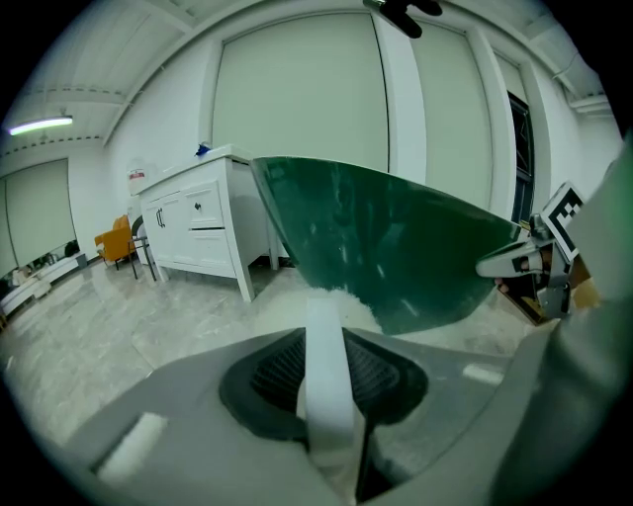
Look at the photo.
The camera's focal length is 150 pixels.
> I'd like to know the distance between the point at (243, 145) and the white cabinet at pixel (197, 222). Use cm. Answer in JSON.
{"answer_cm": 82.9}
> The white cabinet at pixel (197, 222): more than 26 centimetres from the lens or not? Answer in JSON.
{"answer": true}
> how much farther is the point at (293, 130) compared to the point at (242, 155)
Use cm. Answer in JSON.
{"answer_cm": 34.7}
